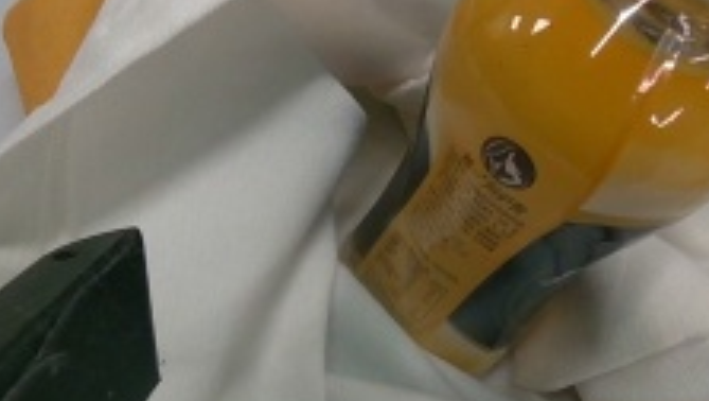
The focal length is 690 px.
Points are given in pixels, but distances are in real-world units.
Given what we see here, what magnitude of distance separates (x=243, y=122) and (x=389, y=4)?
71 mm

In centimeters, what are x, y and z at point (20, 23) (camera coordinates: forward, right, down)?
(20.3, -9.6, -5.1)

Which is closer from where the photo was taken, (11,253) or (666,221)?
(666,221)

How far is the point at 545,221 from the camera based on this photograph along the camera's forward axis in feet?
0.395

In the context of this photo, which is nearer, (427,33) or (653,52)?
(653,52)

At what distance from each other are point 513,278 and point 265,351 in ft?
0.198

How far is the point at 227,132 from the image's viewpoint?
6.53 inches

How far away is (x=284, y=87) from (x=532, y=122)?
0.260 ft

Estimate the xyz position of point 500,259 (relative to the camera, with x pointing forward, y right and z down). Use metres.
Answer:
(0.140, 0.030, 0.012)

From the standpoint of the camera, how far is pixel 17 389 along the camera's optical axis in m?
0.065

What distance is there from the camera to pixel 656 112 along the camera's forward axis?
102mm

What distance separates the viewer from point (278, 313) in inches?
6.54

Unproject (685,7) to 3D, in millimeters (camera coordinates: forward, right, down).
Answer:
(97, 48, -28)

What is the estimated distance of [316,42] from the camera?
0.620ft

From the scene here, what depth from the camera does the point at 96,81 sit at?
0.130 m

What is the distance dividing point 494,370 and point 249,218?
9.2 centimetres

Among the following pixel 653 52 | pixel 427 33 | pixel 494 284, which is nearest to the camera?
pixel 653 52

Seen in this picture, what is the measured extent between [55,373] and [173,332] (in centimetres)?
8.0

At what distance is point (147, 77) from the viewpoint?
6.18 inches

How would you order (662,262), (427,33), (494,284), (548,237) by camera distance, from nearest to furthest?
1. (548,237)
2. (494,284)
3. (662,262)
4. (427,33)

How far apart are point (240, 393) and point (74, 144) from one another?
0.066 meters

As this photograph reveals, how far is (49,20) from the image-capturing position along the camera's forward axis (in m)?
0.194

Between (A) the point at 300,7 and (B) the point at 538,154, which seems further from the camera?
(A) the point at 300,7
